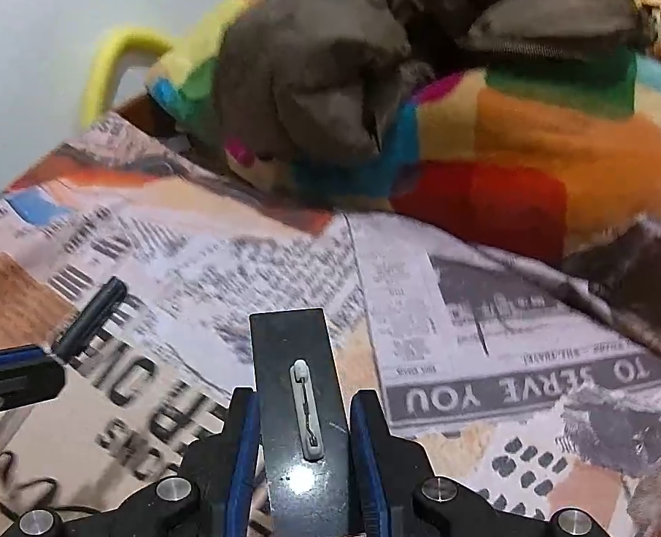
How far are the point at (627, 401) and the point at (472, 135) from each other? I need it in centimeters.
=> 25.6
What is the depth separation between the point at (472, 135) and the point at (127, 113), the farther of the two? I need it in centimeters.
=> 31.8
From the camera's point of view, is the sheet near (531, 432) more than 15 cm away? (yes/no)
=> Yes.
